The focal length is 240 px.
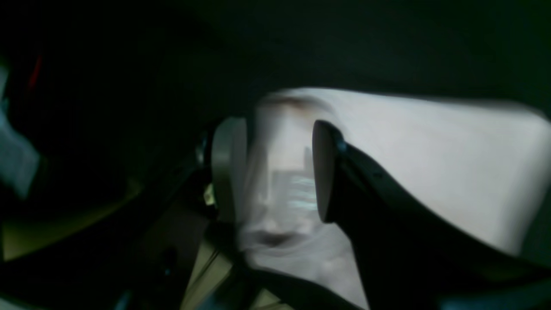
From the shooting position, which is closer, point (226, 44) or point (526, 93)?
point (526, 93)

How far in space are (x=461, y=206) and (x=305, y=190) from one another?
139mm

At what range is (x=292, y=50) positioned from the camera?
0.239 meters

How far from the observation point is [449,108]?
20.6cm

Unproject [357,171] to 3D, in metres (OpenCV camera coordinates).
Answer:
(0.027, 0.005, 0.079)

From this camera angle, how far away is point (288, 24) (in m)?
0.239

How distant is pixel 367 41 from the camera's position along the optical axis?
8.63 inches

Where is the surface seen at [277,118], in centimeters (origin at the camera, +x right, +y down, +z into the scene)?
(0.1, -3.9, 24.7)

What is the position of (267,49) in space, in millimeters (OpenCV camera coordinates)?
(-9, -111, 247)

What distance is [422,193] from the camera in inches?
8.54

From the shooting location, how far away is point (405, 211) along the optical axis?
0.061 metres

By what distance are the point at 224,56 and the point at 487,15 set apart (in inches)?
9.56

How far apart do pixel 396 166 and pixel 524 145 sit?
98 millimetres

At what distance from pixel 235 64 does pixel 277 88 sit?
5.7cm

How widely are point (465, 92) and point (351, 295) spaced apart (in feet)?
0.701

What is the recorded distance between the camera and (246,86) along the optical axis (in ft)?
0.842

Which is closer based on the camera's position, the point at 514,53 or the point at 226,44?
the point at 514,53

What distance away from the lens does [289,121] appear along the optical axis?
0.243m

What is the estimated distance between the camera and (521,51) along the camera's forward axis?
18.7cm

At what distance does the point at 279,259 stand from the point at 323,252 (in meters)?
0.047
